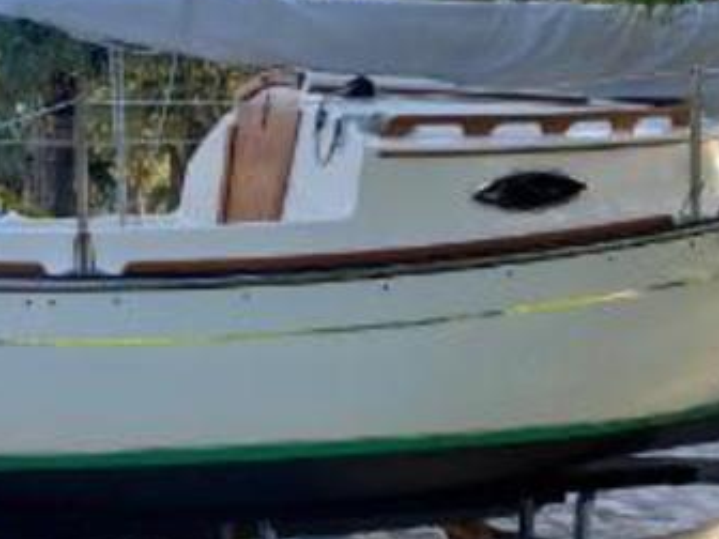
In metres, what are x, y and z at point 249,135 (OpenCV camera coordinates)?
(-0.47, -0.57, 6.65)

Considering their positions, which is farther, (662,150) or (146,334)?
(662,150)

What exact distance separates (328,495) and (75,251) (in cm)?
126

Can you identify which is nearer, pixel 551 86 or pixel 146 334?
pixel 146 334

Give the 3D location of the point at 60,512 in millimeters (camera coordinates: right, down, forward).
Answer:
(-1043, 850, 5362)

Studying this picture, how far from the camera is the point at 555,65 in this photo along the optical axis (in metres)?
6.27

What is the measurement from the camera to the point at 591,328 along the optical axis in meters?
5.67

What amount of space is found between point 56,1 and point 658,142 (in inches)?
90.4

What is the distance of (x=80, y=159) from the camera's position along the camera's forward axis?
510cm

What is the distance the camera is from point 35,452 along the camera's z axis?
512 cm

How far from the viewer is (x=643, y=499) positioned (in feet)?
31.7

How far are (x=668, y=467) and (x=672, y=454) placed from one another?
123cm

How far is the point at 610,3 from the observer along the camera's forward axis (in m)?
6.54

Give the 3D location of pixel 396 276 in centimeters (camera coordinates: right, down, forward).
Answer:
(12, 3, 530)

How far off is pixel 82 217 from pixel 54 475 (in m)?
0.88

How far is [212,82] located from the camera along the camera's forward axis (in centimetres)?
1747

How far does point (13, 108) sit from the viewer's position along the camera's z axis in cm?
2267

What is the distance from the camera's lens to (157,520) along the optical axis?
550 centimetres

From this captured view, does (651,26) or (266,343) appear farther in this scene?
(651,26)

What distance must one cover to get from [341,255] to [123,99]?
1231 millimetres

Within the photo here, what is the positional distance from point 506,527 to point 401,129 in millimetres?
2164
